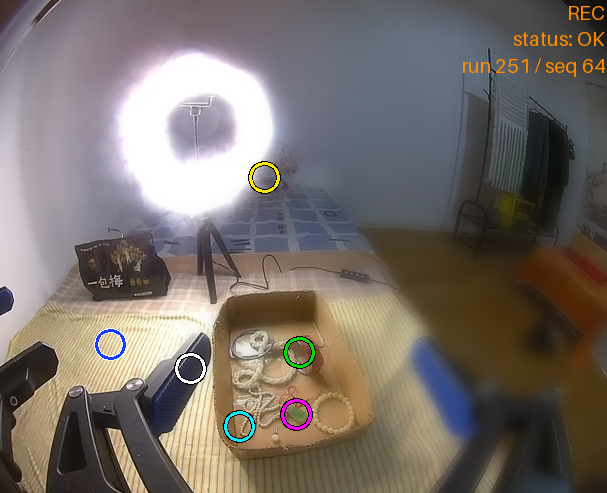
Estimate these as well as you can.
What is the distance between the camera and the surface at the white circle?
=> 85 mm
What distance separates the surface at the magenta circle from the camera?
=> 256 mm
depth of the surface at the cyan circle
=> 237 mm
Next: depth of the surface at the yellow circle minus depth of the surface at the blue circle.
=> 865 mm
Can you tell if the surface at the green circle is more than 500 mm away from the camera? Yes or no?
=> No
